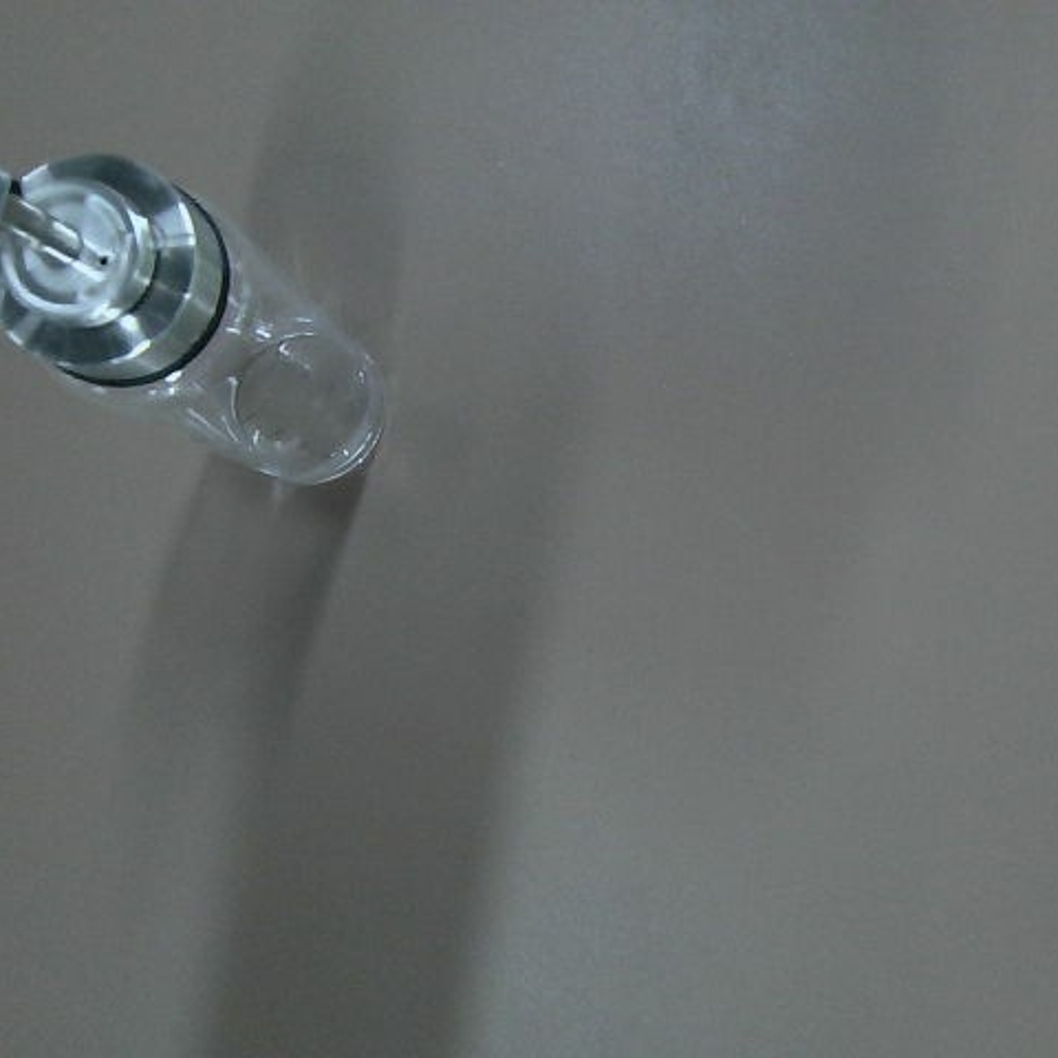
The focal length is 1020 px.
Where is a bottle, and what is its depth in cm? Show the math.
Position in the image: (137, 292)
Edge pixels: (85, 395), (208, 207)
Size in pixels = sqrt((208 - 85)^2 + (395 - 207)^2) = 225 px
Real size ≈ 5.4 cm
Distance = focal length * real size / size in pixels = 1020 * 5.4 / 225 = 24.5 cm
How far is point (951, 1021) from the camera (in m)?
0.386
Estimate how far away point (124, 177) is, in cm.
23.0
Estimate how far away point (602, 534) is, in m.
0.395
